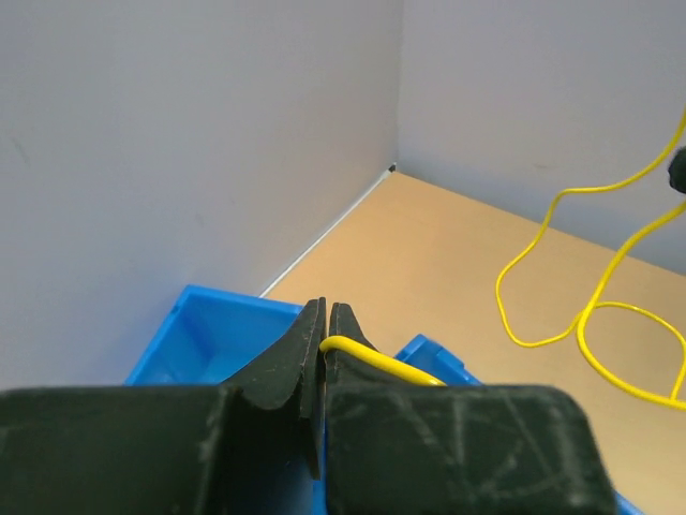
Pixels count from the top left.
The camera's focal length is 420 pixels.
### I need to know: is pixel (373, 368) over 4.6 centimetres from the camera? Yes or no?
Yes

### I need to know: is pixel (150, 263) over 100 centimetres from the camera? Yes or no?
No

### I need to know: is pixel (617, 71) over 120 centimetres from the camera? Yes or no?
No

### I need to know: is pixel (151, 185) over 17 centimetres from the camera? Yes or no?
Yes

